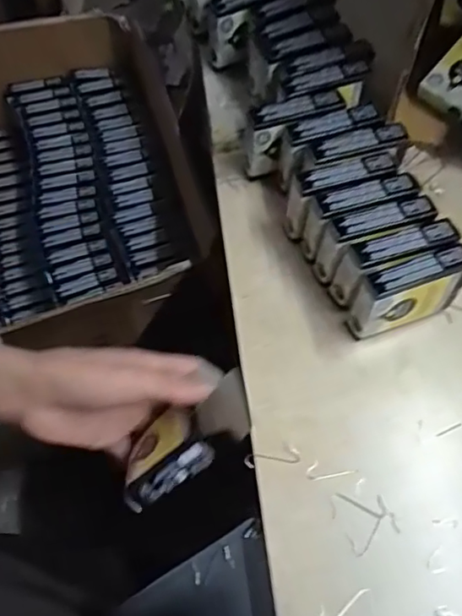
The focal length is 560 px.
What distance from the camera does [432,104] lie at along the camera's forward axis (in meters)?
0.518

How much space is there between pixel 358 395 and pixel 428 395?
0.047 metres

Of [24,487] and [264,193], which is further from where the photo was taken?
[24,487]

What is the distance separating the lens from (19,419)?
13.56 inches

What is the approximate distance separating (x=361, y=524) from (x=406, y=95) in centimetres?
37.0

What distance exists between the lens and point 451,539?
35.0 cm

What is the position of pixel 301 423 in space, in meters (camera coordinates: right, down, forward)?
(0.048, 0.080, 0.387)

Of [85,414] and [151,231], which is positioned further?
[151,231]

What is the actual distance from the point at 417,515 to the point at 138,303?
30.9 centimetres

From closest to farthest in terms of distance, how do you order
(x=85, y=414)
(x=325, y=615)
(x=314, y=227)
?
(x=325, y=615)
(x=85, y=414)
(x=314, y=227)

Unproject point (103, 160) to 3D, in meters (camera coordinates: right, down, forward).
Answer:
(-0.148, -0.166, 0.666)

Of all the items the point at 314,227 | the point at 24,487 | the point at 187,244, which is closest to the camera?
the point at 314,227

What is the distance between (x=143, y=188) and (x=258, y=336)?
0.303 metres

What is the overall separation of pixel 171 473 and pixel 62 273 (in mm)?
306

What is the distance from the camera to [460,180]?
502mm

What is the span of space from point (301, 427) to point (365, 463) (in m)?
0.047

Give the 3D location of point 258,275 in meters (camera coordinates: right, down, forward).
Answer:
(0.019, -0.023, 0.447)

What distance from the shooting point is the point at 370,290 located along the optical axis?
1.268 ft

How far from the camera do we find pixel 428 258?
393 mm

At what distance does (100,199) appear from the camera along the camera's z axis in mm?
631

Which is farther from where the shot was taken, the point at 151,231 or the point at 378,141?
the point at 151,231

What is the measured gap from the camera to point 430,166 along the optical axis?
1.673ft

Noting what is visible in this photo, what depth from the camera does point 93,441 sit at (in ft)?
1.228
